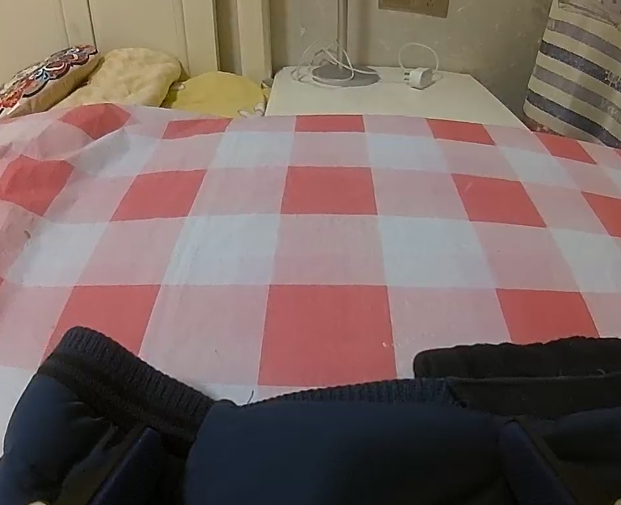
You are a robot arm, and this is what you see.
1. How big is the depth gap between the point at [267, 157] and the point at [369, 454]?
Approx. 19.9 cm
